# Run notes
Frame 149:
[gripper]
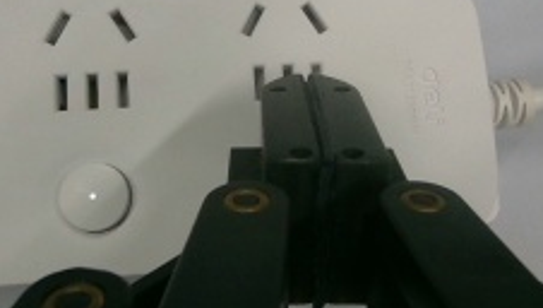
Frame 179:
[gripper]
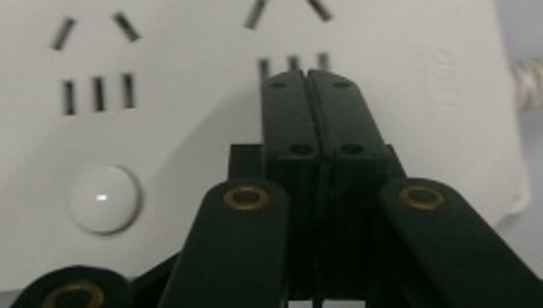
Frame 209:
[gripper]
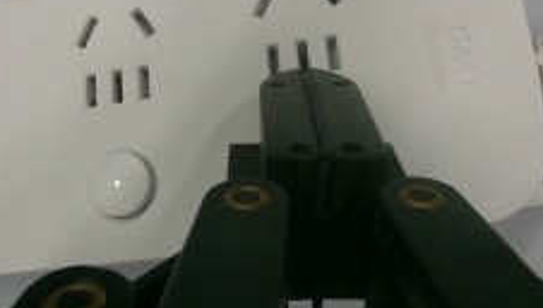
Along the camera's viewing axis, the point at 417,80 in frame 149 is 0.120 m out.
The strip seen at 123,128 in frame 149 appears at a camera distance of 0.113 m.
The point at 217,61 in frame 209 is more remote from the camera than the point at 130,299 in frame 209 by 0.054 m.
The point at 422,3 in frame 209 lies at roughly 0.111 m from the camera.
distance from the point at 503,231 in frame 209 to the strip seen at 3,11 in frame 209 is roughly 0.136 m
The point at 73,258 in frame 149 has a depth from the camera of 0.108 m.
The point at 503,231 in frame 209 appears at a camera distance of 0.130 m.
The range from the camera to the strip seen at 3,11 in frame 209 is 0.128 m.
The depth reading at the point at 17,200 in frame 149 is 0.109 m.
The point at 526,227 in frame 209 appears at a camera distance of 0.130 m.
